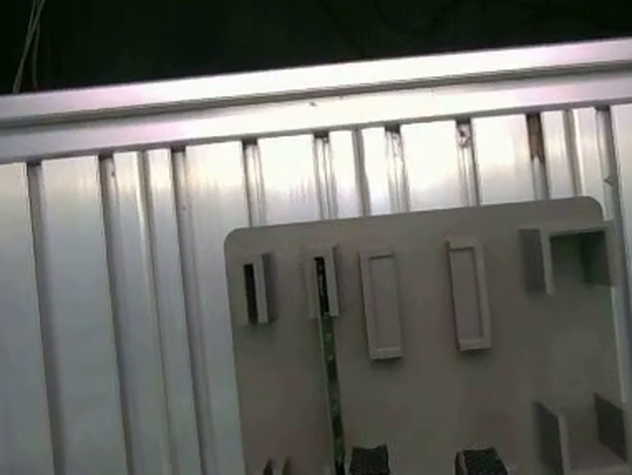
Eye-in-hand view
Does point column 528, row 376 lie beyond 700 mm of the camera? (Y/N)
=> N.
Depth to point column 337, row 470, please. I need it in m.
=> 0.342 m.
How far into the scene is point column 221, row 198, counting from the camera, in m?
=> 0.370 m.
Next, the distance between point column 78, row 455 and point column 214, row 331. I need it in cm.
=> 10.0 cm.
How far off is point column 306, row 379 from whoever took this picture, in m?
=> 0.357 m.
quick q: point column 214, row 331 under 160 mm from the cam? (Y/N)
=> N.
